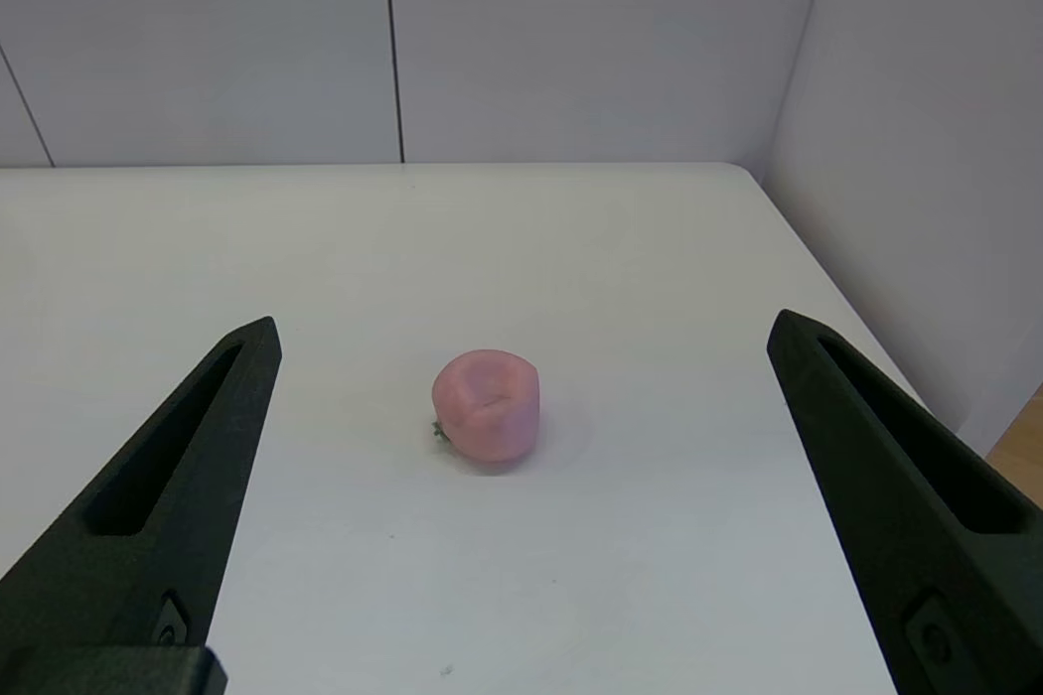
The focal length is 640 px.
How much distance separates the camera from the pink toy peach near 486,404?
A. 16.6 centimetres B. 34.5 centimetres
B.
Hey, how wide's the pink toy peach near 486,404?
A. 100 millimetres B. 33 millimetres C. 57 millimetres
C.
